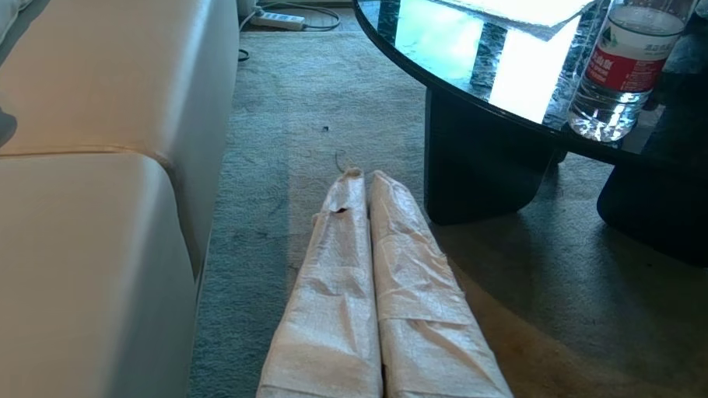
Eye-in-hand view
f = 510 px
(1) Seen from the camera, which is farther off, the surface at (669, 37) or the surface at (244, 6)?
[A] the surface at (244, 6)
[B] the surface at (669, 37)
Solution: [A]
(2) What's the z-distance of the surface at (266, 225) from the camera?
[A] 1.889 m
[B] 1.030 m
Solution: [B]
(3) Which one is more distant from the lens: the surface at (387, 151) or the surface at (15, 164)?
[A] the surface at (15, 164)
[B] the surface at (387, 151)
Solution: [B]
(4) Tell me the distance from the viewpoint to the surface at (617, 47).
[A] 1.585 m
[B] 1.077 m
[C] 0.497 m
[D] 0.732 m
Solution: [C]
(5) Depth reading at the surface at (339, 162)?
[A] 0.705 m
[B] 1.199 m
Solution: [B]
(6) Please estimate how far the surface at (244, 6) lies from the surface at (387, 151).
[A] 0.181 m
[B] 0.084 m
[C] 0.847 m
[D] 0.391 m
Solution: [C]
(7) What is the distance between the surface at (266, 225) and the surface at (15, 164), measured point to point?
[A] 1.174 m
[B] 0.573 m
Solution: [B]
